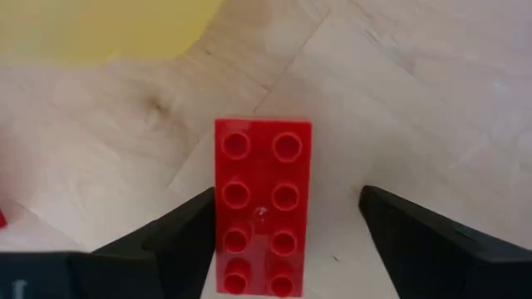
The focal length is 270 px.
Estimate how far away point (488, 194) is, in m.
0.099
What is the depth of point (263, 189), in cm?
9.0
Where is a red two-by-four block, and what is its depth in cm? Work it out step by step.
Pixel: (263, 207)
Edge pixels: (215, 206), (307, 209)
Size in pixels = sqrt((307 - 215)**2 + (209 - 206)**2) = 92 px
True size ~ 3.0 cm
Distance from the camera = focal length * true size / size in pixels = 270 * 3.0 / 92 = 8.8 cm
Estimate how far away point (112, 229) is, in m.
0.104
